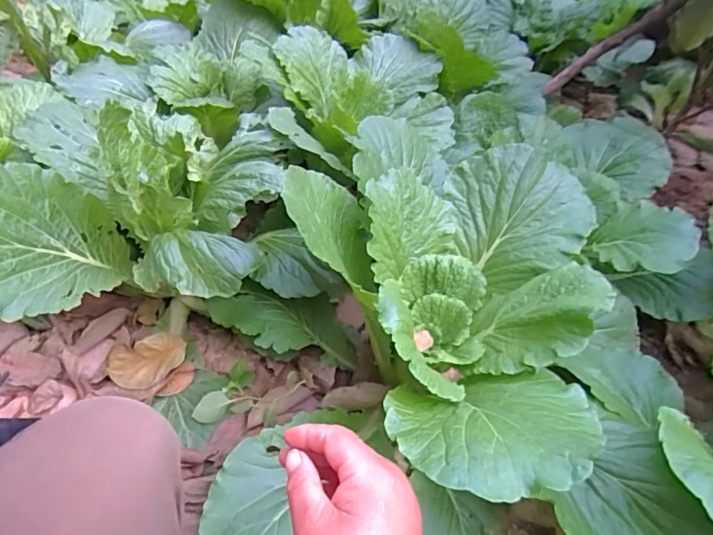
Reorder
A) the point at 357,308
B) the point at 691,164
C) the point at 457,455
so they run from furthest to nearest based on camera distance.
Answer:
the point at 691,164, the point at 357,308, the point at 457,455

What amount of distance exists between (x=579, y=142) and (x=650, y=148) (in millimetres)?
134

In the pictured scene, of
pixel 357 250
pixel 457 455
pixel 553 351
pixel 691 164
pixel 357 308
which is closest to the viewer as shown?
pixel 457 455

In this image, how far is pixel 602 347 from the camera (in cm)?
88.7

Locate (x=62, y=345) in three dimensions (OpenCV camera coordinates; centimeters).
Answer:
(-57.7, 15.3, 92.3)

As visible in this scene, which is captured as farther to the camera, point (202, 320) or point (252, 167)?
point (202, 320)

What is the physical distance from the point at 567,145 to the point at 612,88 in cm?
103.9

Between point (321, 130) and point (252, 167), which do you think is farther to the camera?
point (321, 130)

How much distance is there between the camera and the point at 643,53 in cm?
172.2

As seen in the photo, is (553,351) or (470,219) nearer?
(553,351)

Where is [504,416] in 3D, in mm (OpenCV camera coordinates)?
(165, 167, 559)

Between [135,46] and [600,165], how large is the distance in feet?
4.368

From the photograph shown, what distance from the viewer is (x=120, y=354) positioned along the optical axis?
872 mm

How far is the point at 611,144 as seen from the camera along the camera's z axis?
1.086m

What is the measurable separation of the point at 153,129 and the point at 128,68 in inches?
16.84

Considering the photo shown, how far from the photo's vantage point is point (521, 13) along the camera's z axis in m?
1.734

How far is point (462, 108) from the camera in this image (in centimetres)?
115.0

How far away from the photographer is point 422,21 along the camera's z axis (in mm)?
1420

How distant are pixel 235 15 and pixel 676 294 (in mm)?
1277

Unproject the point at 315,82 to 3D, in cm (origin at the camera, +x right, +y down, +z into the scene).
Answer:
(-10.0, -44.1, 115.5)

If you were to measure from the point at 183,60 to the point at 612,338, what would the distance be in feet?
3.801

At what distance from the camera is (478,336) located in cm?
75.6

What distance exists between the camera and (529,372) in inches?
25.00
